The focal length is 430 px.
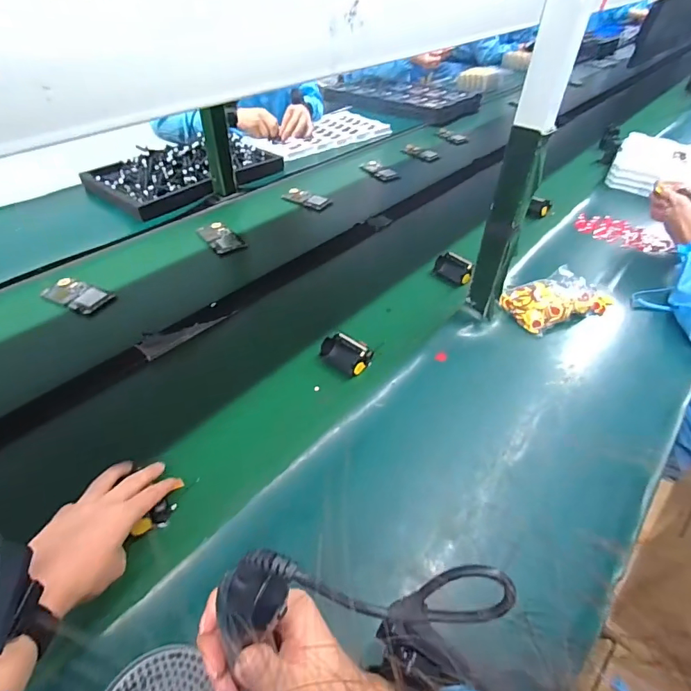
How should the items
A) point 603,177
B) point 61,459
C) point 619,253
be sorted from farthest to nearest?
1. point 603,177
2. point 619,253
3. point 61,459

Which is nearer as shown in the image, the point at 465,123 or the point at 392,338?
the point at 392,338

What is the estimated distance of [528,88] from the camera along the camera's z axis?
51.1 centimetres

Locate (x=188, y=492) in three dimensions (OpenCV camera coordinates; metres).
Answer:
(-0.188, 0.176, 0.511)

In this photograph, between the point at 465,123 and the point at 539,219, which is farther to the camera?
the point at 465,123

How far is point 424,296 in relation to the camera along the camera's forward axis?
80.1 centimetres

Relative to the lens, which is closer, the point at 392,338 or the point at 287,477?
the point at 287,477

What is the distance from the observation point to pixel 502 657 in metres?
0.408

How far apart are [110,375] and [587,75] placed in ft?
8.893

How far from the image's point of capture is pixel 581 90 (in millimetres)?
2330

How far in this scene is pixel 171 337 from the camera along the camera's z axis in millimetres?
687

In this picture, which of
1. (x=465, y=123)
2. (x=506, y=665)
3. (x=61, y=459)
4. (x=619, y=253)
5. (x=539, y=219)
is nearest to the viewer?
(x=506, y=665)

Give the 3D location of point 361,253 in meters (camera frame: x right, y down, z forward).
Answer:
(0.035, -0.198, 0.931)

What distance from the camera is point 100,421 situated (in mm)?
606

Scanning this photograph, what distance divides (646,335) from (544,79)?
1.530 feet

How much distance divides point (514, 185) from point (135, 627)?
672mm

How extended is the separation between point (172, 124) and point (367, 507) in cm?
125.5

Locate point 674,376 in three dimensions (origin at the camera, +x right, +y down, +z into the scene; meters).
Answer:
(0.514, 0.048, 0.667)

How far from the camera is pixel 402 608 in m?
0.223

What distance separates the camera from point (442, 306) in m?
0.763

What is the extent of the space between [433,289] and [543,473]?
397mm

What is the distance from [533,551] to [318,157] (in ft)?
3.871

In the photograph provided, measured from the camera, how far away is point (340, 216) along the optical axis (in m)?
1.105
